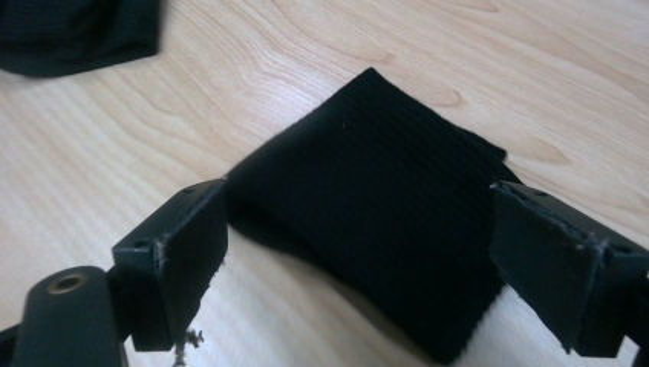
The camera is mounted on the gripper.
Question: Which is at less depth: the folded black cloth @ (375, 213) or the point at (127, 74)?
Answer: the folded black cloth @ (375, 213)

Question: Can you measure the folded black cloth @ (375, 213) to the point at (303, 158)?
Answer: around 1.6 inches

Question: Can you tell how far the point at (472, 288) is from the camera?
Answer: around 4.8 inches

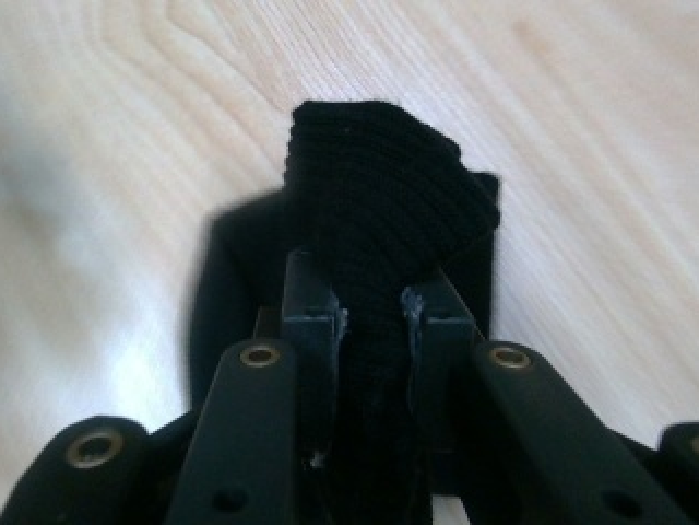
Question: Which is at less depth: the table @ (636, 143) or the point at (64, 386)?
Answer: the point at (64, 386)

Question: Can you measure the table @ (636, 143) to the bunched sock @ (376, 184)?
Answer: around 5.0 inches

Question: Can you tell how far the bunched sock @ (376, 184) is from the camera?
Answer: around 3.1 inches

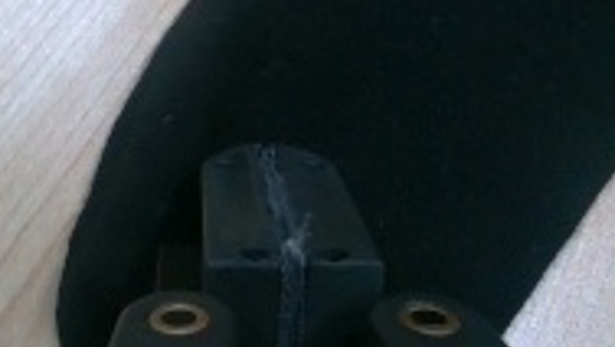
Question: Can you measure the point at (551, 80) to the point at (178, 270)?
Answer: around 2.9 inches

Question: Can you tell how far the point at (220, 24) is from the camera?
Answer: around 4.4 inches

